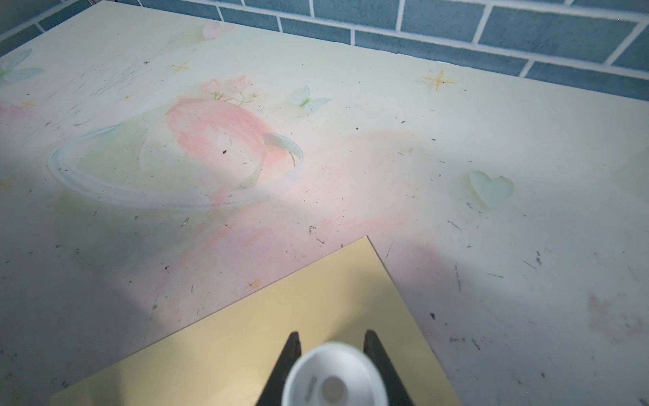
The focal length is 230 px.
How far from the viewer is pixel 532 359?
0.132 meters

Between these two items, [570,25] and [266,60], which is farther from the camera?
[266,60]

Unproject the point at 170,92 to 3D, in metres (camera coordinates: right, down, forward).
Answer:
(-0.199, -0.140, 0.284)

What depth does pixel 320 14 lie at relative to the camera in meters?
0.321

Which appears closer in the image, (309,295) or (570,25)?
(309,295)

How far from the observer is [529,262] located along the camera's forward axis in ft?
0.516

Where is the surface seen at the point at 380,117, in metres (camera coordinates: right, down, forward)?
(0.052, -0.091, 0.235)

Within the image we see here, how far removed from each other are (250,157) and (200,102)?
0.116m

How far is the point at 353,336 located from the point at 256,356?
0.203ft

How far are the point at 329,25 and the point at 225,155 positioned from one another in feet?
0.800

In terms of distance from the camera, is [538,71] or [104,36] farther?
[104,36]

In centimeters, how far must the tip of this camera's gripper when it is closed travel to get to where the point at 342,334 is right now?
5.6

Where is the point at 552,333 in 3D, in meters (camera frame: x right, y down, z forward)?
(0.134, 0.068, 0.137)

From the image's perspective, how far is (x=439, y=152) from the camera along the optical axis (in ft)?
0.681

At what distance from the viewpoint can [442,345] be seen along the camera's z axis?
13.9 centimetres

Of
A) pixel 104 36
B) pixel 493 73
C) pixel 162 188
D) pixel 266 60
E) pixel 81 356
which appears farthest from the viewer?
pixel 104 36

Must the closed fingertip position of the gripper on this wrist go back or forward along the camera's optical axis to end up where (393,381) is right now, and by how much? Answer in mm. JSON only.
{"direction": "back", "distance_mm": 26}

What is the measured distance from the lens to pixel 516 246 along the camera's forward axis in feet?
0.534

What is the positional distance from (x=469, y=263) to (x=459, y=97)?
171mm

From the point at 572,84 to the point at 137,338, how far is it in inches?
18.07

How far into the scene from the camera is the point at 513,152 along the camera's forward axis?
202mm

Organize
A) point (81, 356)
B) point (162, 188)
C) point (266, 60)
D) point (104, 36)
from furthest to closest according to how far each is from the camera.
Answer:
1. point (104, 36)
2. point (266, 60)
3. point (162, 188)
4. point (81, 356)

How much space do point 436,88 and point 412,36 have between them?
9.2cm

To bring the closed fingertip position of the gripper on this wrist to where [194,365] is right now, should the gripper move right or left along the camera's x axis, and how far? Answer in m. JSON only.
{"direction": "left", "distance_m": 0.084}

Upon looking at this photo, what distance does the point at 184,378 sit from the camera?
0.458ft

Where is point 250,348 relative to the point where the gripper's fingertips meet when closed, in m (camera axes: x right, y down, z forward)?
(-0.049, 0.030, 0.051)

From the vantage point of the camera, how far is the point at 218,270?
171mm
